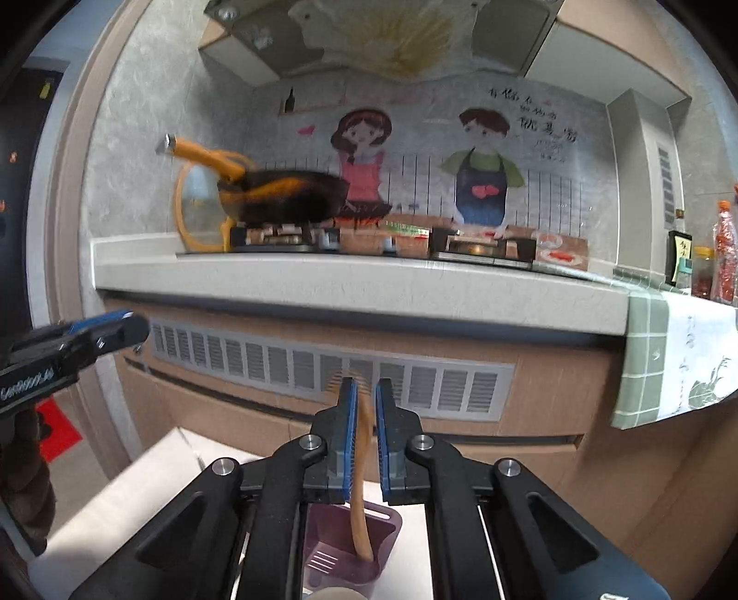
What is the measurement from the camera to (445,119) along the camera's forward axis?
2.361 feet

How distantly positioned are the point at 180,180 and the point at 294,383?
25.85 inches

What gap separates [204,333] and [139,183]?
0.48 metres

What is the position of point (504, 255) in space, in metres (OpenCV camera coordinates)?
(0.269, -0.111, 0.502)

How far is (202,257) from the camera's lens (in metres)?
0.33

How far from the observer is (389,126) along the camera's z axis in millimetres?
761

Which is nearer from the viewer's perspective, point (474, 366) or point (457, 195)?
point (474, 366)

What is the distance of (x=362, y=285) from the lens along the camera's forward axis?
0.950 ft

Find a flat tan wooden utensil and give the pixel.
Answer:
(357,492)

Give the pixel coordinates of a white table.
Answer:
[139, 476]

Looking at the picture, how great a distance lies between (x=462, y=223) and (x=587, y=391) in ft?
2.08

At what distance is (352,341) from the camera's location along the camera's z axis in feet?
1.09

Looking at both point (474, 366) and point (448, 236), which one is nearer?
point (474, 366)

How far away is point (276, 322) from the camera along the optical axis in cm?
34.9

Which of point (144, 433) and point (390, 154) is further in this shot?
point (390, 154)

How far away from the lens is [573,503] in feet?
1.04

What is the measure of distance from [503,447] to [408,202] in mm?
713

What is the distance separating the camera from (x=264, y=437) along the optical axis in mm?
403

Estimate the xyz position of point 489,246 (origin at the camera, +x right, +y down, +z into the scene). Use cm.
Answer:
(24.7, -13.5, 52.6)

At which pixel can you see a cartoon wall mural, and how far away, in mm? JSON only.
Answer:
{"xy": [425, 162], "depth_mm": 770}
